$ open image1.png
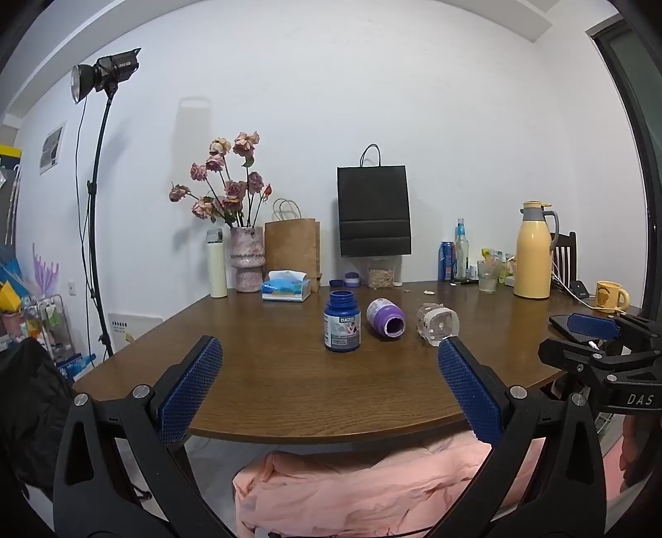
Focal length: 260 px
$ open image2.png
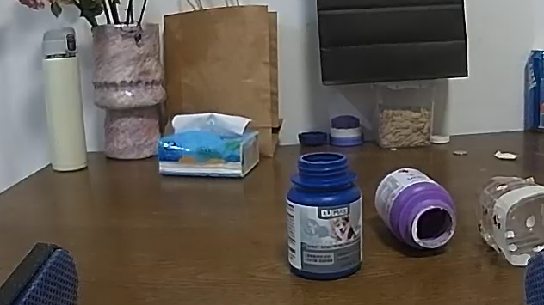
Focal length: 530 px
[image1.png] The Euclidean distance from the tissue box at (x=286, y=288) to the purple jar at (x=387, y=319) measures 394 mm.
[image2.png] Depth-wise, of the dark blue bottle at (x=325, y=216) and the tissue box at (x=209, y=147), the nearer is the dark blue bottle.
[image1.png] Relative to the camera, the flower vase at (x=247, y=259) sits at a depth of 876 mm.
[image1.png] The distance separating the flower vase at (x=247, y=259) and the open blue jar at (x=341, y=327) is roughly 574 mm.
